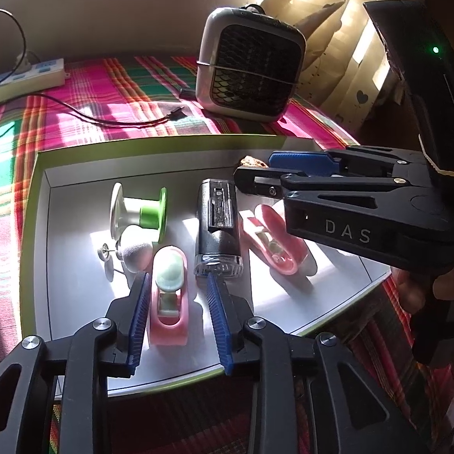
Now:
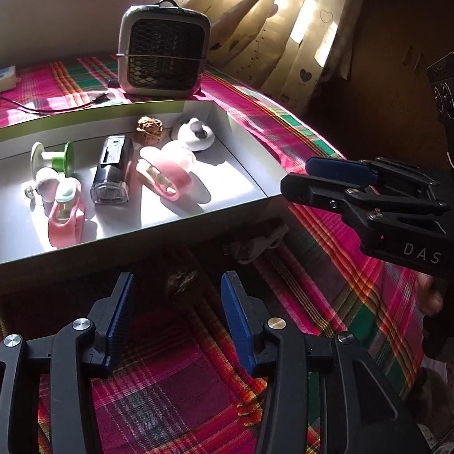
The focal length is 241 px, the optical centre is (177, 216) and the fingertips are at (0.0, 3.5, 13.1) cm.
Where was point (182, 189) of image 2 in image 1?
[298, 261]
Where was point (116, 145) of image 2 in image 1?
[220, 196]
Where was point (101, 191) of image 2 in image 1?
[211, 266]
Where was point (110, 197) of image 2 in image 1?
[219, 272]
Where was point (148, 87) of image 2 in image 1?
[233, 107]
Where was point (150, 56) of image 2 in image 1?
[239, 71]
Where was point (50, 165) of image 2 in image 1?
[137, 220]
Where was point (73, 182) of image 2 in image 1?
[176, 255]
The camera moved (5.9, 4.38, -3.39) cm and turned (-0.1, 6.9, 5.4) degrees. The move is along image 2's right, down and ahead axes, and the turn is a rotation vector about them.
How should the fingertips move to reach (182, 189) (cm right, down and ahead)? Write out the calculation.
Same point in image 1: (298, 261)
Lens distortion: too large to triangulate
Estimated depth ≈ 17.8 cm
Right of the camera = (x − centre x) × depth ÷ focal length = (182 − 177) × 17.8 ÷ 241 = 0.4 cm
Down from the camera = (y − centre y) × depth ÷ focal length = (189 − 216) × 17.8 ÷ 241 = -2.0 cm
Offset = (right, down, depth) − fingertips = (0.4, -2.0, 17.8) − (0.0, 3.5, 13.1) = (0.4, -5.5, 4.7) cm
Would the fingertips close on that exact spot? no
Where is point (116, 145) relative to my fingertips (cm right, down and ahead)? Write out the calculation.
Same point in image 1: (220, 196)
Lens distortion: small
With the camera's turn undone = (220, 196) rotated by (0.1, -6.9, -5.4) degrees = (189, 193)
Shift in x = 189 − 116 = 73 px
Pixels from centre = 189 − 177 = 12 px
Depth = (focal length × move right − pixels from centre × move ahead) ÷ shift = (241 × 5.9 − 12 × (-3.39)) ÷ 73 = (1421.9 − (-40.68)) ÷ 73 = 1462.58 ÷ 73 = 20.0 cm
Right of the camera ≈ -5.4 cm
Down from the camera ≈ -6.2 cm
Offset = (right, down, depth) − fingertips = (-5.4, -6.2, 20.0) − (0.0, 3.5, 13.1) = (-5.4, -9.7, 6.9) cm
Would the fingertips close on that exact spot? no
